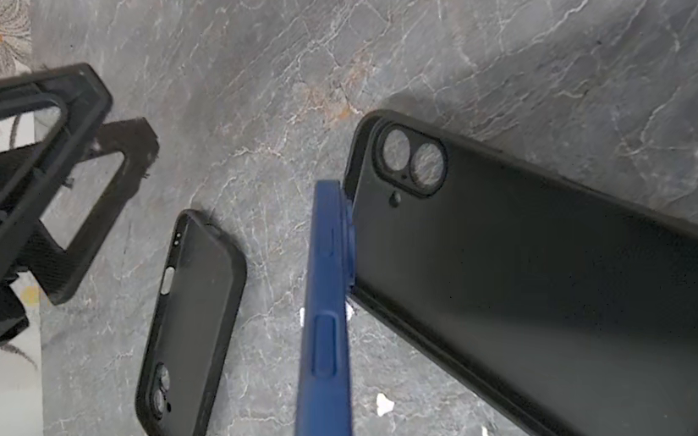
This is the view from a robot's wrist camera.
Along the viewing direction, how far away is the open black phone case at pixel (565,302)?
Looks like 0.183m.
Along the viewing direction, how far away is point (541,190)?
Looks like 0.190m.
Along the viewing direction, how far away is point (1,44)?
Looks like 0.660m.
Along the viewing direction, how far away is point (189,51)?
Looks like 0.367m.
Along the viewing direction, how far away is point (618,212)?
Looks like 0.173m.
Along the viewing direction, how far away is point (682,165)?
Looks like 0.161m.
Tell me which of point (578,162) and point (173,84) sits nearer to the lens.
Looks like point (578,162).
